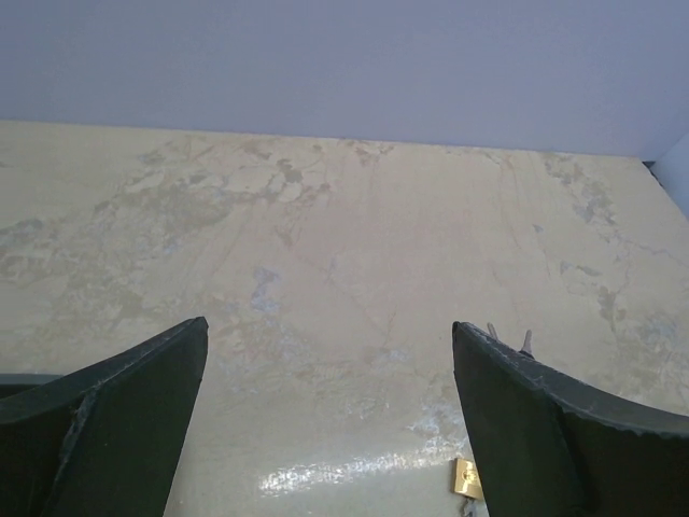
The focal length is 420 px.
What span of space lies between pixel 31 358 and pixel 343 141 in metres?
0.476

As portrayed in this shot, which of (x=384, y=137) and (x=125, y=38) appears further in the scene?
(x=384, y=137)

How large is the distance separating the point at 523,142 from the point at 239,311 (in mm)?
580

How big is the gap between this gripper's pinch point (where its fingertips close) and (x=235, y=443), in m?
0.282

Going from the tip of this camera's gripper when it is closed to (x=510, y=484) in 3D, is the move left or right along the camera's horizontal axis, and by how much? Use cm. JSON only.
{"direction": "right", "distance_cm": 4.5}

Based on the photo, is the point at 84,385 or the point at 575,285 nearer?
the point at 84,385

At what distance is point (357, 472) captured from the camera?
384mm

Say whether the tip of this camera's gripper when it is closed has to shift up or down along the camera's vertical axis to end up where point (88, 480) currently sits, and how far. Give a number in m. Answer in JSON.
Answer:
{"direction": "down", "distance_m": 0.018}

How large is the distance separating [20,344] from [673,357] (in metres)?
0.753

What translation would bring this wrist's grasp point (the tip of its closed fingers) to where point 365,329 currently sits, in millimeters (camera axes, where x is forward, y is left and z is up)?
(323, -24, -51)

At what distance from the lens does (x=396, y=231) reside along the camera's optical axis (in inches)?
22.33

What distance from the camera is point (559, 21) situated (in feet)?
1.850

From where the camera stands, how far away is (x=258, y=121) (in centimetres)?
60.1

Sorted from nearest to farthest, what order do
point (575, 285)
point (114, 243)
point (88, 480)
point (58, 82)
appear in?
point (88, 480), point (114, 243), point (58, 82), point (575, 285)

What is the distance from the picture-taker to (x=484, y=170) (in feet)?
2.258

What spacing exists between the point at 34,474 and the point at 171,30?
535 mm

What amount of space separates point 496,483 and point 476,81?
0.624m

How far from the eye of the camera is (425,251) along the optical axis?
0.558 metres

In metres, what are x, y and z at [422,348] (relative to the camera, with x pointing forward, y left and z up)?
(0.473, -0.080, -0.097)

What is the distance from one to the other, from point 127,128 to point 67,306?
272 millimetres

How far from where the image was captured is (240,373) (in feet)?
1.350

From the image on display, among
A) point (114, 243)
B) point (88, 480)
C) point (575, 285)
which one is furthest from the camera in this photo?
point (575, 285)

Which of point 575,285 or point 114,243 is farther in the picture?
point 575,285

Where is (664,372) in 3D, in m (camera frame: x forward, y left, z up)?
(0.534, -0.403, -0.142)

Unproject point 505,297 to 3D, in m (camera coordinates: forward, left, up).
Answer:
(0.543, -0.200, -0.047)

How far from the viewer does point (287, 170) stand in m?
0.585

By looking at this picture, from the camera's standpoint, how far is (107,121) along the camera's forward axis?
556 millimetres
